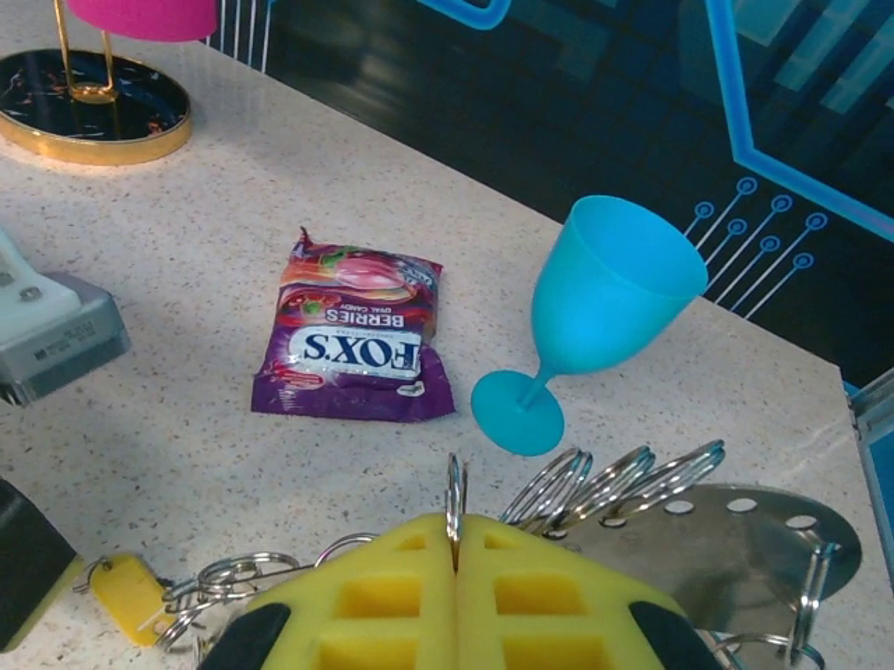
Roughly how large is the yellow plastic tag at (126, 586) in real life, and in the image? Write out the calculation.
True size: about 4.6 cm
Edges: (104, 558), (161, 632)
Apparent size = sqrt((161 - 104)^2 + (632 - 558)^2) = 93 px
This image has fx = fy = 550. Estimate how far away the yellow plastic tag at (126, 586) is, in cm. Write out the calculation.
Depth = focal length * true size / apparent size = 550 * 4.6 / 93 = 27.2 cm
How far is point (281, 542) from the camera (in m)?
0.299
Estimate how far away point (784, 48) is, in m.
0.447
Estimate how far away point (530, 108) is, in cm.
54.9
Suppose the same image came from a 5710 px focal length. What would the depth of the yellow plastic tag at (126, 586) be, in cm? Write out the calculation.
Depth = focal length * true size / apparent size = 5710 * 4.6 / 93 = 282.4 cm
